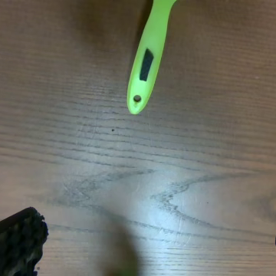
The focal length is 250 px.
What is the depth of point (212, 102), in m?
0.23
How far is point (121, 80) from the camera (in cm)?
21.6
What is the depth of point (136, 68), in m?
0.20
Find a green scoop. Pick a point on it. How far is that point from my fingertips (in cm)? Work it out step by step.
Where the fingertips would meet: pixel (161, 226), depth ~ 9.5 cm
Green scoop: pixel (149, 53), depth ~ 19.8 cm
Forward = object depth - fingertip depth = 19.8 - 9.5 = 10.3 cm
Right of the fingertips ~ -1.0 cm
Down from the fingertips ~ -10.1 cm
Straight-line distance = sqrt(forward**2 + right**2 + down**2) = sqrt(10.3**2 + (-1.0)**2 + (-10.1)**2) = 14.5 cm
